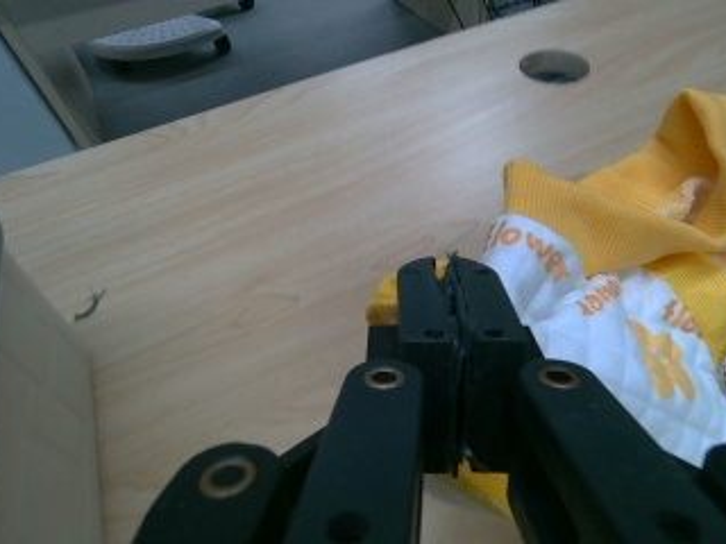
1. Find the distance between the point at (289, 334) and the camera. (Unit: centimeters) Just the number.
22.2
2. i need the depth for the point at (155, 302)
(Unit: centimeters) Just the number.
24.4
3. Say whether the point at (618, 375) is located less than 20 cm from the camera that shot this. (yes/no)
yes
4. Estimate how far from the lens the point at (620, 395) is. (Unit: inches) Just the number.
4.3
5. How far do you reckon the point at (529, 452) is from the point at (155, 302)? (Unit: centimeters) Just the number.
21.4
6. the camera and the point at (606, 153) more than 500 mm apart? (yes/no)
no
